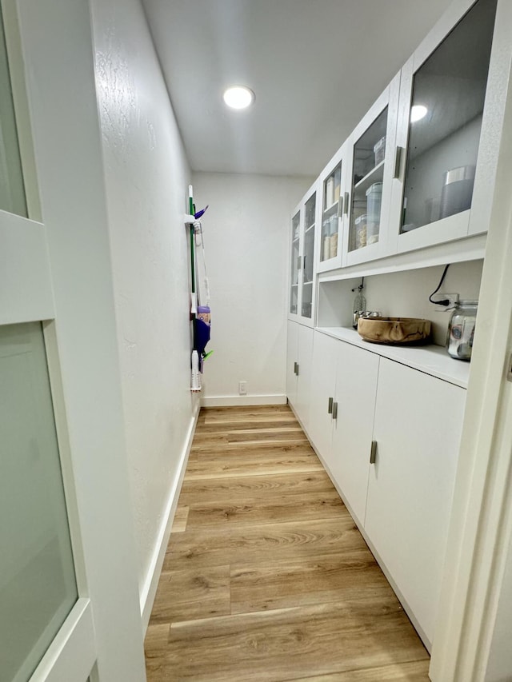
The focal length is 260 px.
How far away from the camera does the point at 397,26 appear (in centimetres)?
107

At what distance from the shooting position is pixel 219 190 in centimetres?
241

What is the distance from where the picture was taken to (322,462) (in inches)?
69.6

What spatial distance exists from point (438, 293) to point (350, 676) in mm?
1415

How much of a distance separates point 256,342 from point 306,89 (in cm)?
190

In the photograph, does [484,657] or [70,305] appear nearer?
[70,305]

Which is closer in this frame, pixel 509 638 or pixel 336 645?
pixel 509 638

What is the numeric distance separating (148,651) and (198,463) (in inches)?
38.8

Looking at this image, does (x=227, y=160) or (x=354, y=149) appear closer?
(x=354, y=149)

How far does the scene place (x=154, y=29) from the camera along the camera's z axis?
3.59ft

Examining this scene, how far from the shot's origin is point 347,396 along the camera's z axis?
1344 mm

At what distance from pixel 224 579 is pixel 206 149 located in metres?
2.63

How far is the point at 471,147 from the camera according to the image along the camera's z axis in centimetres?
76

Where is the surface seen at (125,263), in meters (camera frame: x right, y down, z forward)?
(-0.40, -0.24, 0.80)

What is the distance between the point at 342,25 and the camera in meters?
1.07

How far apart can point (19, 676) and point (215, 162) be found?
2683 millimetres

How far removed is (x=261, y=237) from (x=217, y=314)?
871mm

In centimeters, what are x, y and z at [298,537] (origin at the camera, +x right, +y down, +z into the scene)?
(21, 95, 125)

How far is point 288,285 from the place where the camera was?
2648mm

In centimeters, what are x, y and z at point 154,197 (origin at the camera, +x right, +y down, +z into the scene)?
(-44, -63, 114)

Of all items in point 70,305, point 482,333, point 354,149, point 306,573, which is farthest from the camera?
point 354,149

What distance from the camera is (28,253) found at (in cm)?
34

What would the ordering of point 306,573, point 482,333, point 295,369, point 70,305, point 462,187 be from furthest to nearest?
1. point 295,369
2. point 306,573
3. point 462,187
4. point 482,333
5. point 70,305
